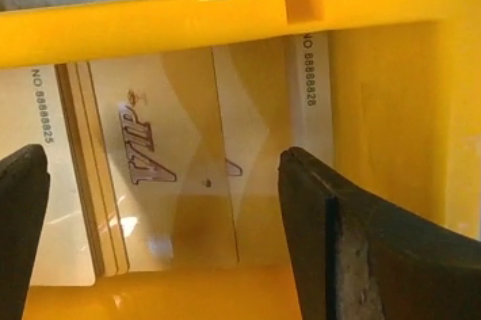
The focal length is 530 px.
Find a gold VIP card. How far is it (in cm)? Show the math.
Location: (160, 114)
Edges: (110, 169), (223, 155)
Size in the image = √((223 − 110)² + (169 − 155)²) = 114 px
Actual size ≈ 3.8 cm
Depth = focal length × actual size / size in the image = 530 × 3.8 / 114 = 17.7 cm
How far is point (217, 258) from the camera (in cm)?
18.6
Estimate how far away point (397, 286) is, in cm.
6.7
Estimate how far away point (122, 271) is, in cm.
18.9
